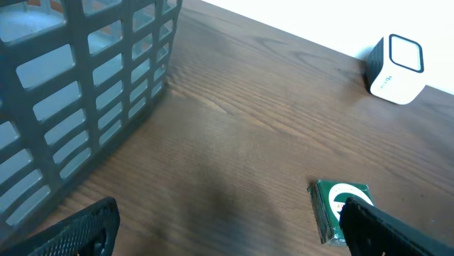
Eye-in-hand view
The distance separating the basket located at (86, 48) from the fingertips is eleven centimetres.
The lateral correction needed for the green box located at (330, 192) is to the right.
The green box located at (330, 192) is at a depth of twenty-five centimetres.
